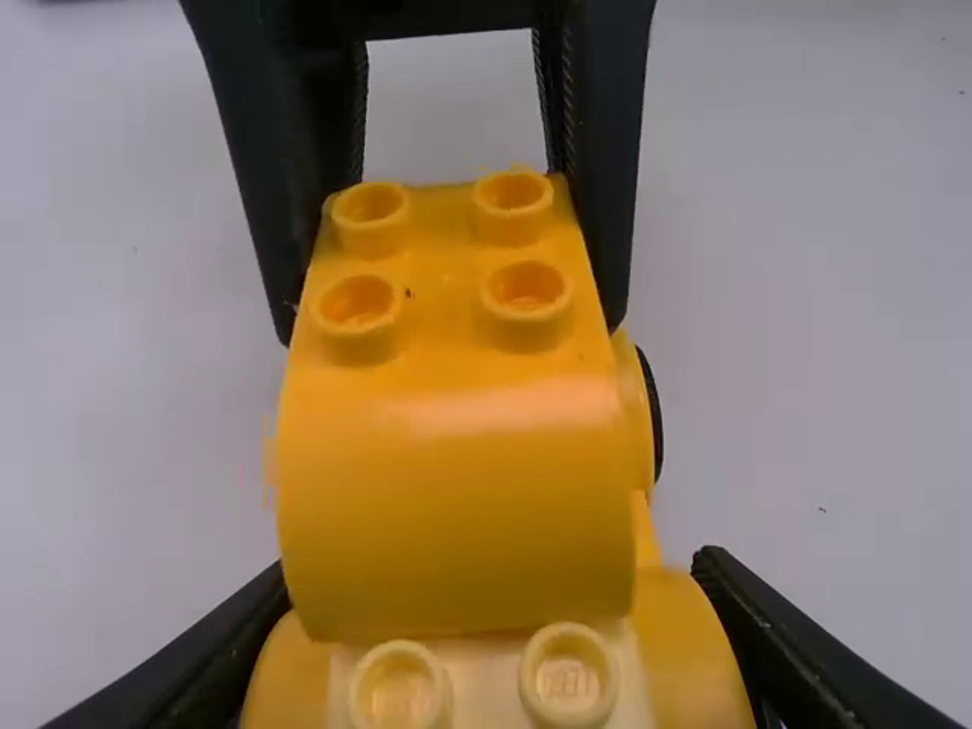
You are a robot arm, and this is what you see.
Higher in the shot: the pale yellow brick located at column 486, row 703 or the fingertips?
the fingertips
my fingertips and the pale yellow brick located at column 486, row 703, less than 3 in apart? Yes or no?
yes
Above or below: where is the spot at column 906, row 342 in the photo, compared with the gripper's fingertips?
above
